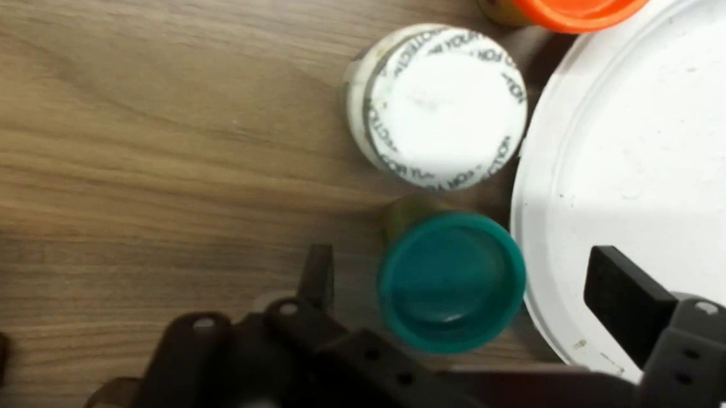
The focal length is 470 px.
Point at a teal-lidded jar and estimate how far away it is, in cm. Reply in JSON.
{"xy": [450, 282], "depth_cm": 16.3}
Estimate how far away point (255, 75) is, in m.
0.19
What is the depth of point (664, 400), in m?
0.08
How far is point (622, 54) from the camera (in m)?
0.19
